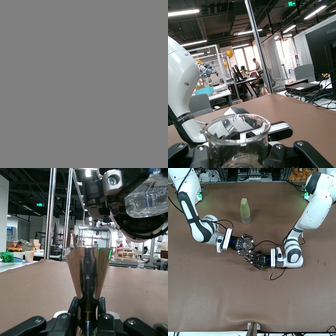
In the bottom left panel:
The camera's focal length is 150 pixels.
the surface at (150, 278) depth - 86 cm
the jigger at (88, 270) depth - 12 cm
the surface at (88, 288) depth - 12 cm
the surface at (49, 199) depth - 128 cm
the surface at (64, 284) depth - 60 cm
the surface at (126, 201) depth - 20 cm
